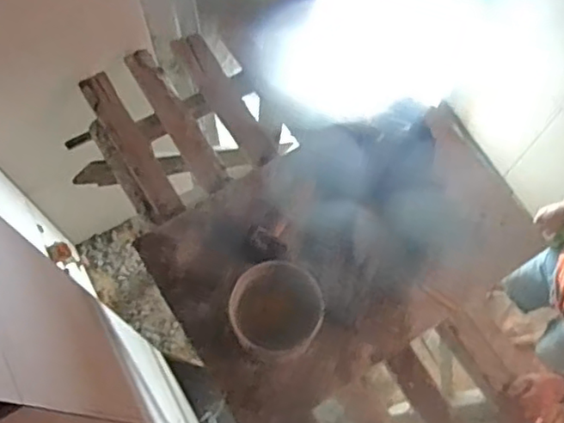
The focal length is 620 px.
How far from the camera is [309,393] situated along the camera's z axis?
1296 millimetres

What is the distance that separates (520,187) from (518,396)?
4.669 feet

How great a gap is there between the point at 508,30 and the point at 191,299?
1649mm

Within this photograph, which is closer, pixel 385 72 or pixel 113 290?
pixel 113 290

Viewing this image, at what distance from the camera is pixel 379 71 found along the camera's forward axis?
8.914 feet

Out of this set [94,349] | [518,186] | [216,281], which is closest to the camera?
[94,349]

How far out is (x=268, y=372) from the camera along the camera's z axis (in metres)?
1.294

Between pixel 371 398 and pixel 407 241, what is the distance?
34.8 cm

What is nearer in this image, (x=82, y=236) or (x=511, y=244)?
(x=511, y=244)

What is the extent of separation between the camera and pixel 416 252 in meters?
1.384

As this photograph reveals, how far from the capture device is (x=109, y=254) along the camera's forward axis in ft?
7.862

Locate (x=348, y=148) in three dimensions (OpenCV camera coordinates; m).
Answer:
(0.158, -0.150, 1.485)

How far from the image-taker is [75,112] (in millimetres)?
1843

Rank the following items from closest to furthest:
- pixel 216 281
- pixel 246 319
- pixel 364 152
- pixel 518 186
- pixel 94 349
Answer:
pixel 94 349
pixel 246 319
pixel 216 281
pixel 364 152
pixel 518 186

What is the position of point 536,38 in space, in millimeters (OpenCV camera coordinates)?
(920, -625, 2267)

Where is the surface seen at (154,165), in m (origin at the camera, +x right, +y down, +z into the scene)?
(-0.303, -0.109, 1.478)

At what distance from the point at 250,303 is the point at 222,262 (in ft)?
0.566

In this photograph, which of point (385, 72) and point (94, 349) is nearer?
point (94, 349)

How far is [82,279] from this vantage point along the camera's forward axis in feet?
7.611

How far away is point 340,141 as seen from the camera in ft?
4.884

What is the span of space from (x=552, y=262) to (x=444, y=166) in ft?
2.005

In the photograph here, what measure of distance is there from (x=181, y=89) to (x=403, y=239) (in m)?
0.811

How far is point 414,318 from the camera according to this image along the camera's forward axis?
53.65 inches
